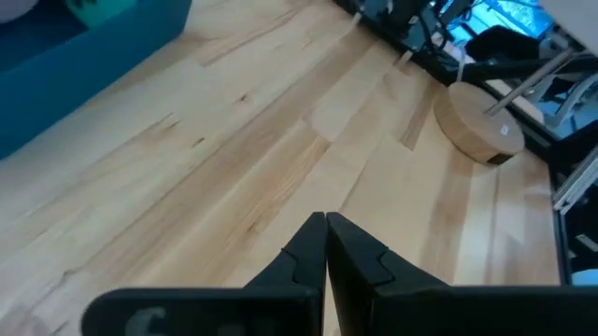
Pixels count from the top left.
depth to the spot at <19, 130> (centimetres) = 19.5
the spot at <185, 45> distance from lens (centimetres) = 32.5
larger camera distance the spot at <440, 58> or the spot at <136, 118> = spot at <440, 58>
sensor-to-spot at <383, 203> distance (centimetres) = 31.4
the spot at <482, 127> depth value (centimetres) = 42.2
